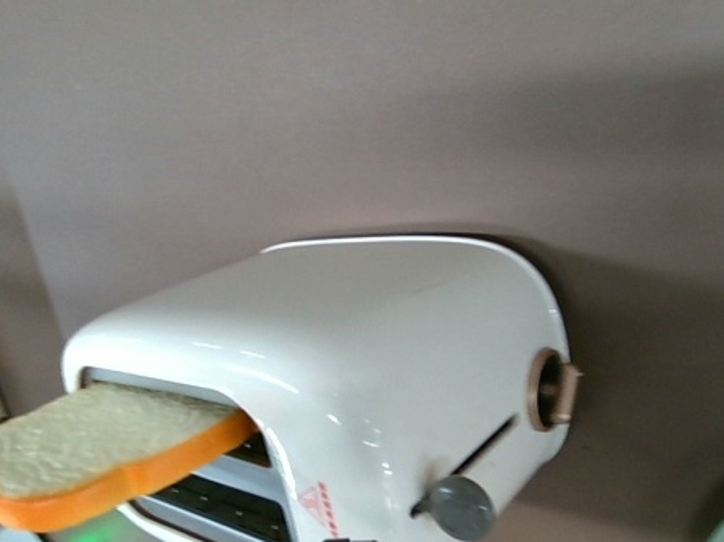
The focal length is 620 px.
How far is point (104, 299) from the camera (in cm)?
60.5
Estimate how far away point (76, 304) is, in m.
0.645
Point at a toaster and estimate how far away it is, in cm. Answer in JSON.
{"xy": [397, 365], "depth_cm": 22.5}
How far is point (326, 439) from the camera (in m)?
0.213
